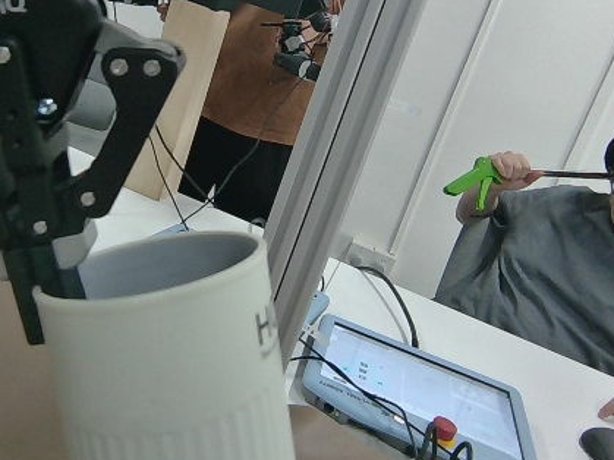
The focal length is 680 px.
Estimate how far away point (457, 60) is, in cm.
235.1
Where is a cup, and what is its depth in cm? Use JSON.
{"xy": [170, 391], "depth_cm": 17.9}
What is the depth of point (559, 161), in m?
2.293
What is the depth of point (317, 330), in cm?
100.9
